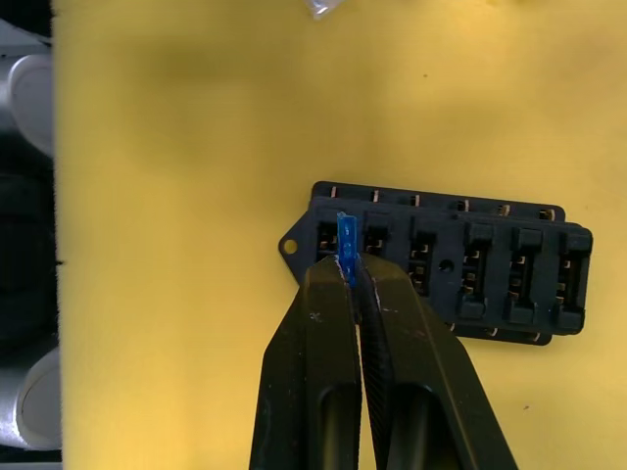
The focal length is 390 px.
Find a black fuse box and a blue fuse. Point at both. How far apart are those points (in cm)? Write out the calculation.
Black fuse box: at (500, 266), depth: about 11.7 cm
Blue fuse: at (347, 222), depth: about 10.4 cm
Difference across the image: about 5.0 cm
Depth difference = 11.7 - 10.4 = 1.3 cm
Straight-line distance = sqrt(difference across the image^2 + depth difference^2) = sqrt(5.0^2 + 1.3^2) = 5.2 cm
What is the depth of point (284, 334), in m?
0.068
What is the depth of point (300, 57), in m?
0.144
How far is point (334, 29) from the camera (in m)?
0.143
